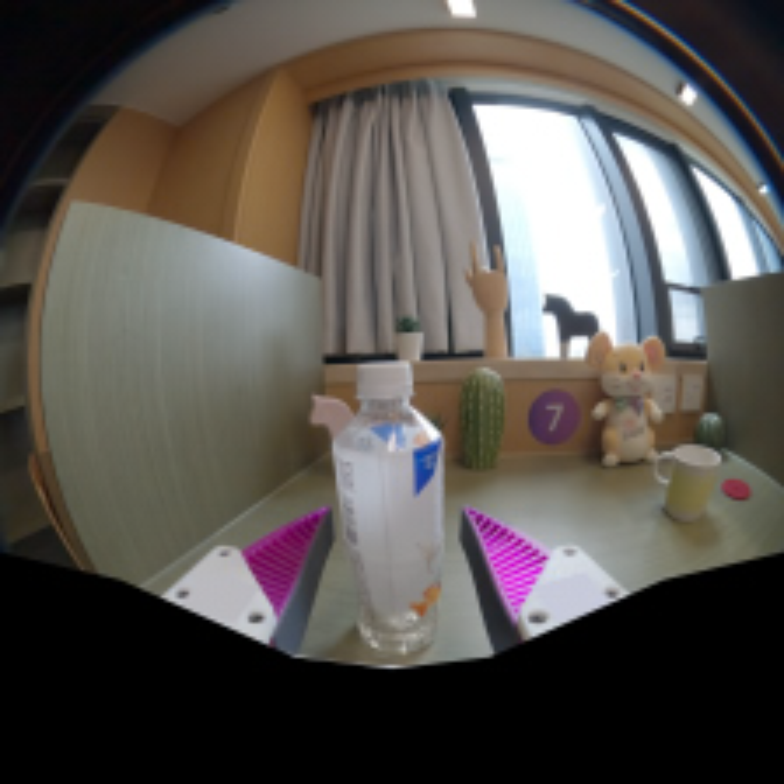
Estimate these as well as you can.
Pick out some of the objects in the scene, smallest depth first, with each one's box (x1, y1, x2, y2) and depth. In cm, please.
clear plastic bottle: [332, 360, 444, 654], 14.9 cm
mouse plush toy: [584, 332, 665, 466], 44.3 cm
green cactus: [458, 368, 504, 469], 52.1 cm
pink animal figurine: [312, 396, 354, 438], 52.6 cm
black horse figurine: [542, 294, 598, 357], 59.7 cm
small potted plant: [396, 315, 424, 360], 64.3 cm
wooden hand model: [466, 245, 508, 357], 65.6 cm
grey curtain: [298, 80, 486, 357], 87.7 cm

